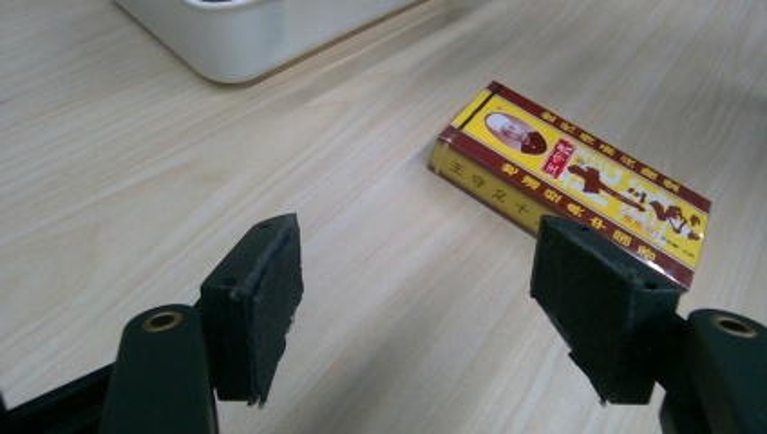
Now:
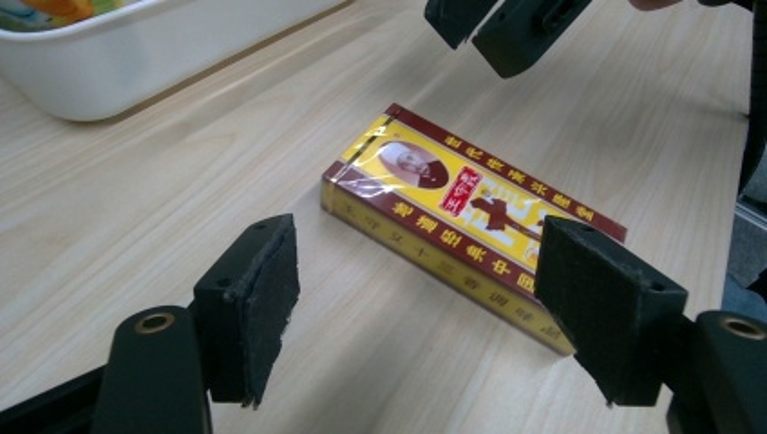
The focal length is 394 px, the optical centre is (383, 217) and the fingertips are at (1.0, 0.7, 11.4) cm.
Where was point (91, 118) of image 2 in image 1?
[232, 81]
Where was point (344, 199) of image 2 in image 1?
[455, 159]
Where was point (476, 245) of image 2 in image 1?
[575, 203]
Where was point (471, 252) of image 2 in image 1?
[570, 208]
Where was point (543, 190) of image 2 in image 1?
[632, 163]
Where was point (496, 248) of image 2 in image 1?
[592, 207]
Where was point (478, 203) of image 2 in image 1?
[574, 169]
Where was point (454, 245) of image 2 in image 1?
[556, 201]
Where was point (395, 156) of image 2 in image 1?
[499, 125]
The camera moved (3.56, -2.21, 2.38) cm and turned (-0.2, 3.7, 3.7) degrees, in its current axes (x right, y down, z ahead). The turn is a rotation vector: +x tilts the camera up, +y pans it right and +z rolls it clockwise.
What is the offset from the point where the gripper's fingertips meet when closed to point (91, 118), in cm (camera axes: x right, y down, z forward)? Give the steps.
Match in image 1: (232, 81)
Lens distortion: small
Corrected for the turn = (232, 81) rotated by (0.2, -3.7, -3.7) degrees = (193, 87)
Parallax in x = 193 − 91 = 102 px
Pixels from centre = 193 − 383 = -190 px
Depth = (focal length × move right − pixels from centre × move ahead) ÷ parallax = (394 × 3.56 − (-190) × 2.38) ÷ 102 = (1402.64 − (-452.2)) ÷ 102 = 1854.84 ÷ 102 = 18.2 cm
Right of the camera ≈ -13.7 cm
Down from the camera ≈ -4.6 cm
Offset = (right, down, depth) − fingertips = (-13.7, -4.6, 18.2) − (1.0, 0.7, 11.4) = (-14.7, -5.3, 6.8) cm
Between the fingers? no
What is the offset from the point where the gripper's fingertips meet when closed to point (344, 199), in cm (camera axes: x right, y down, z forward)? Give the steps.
Match in image 1: (455, 159)
Lens distortion: small
Corrected for the turn = (455, 159) rotated by (0.2, -3.7, -3.7) degrees = (425, 154)
Parallax in x = 425 − 344 = 81 px
Pixels from centre = 425 − 383 = 42 px
Depth = (focal length × move right − pixels from centre × move ahead) ÷ parallax = (394 × 3.56 − 42 × 2.38) ÷ 81 = (1402.64 − 99.96) ÷ 81 = 1302.68 ÷ 81 = 16.1 cm
Right of the camera = (x − centre x) × depth ÷ focal length = (344 − 383) × 16.1 ÷ 394 = -1.6 cm
Down from the camera = (y − centre y) × depth ÷ focal length = (199 − 217) × 16.1 ÷ 394 = -0.7 cm
Offset = (right, down, depth) − fingertips = (-1.6, -0.7, 16.1) − (1.0, 0.7, 11.4) = (-2.6, -1.4, 4.7) cm
Between the fingers? no
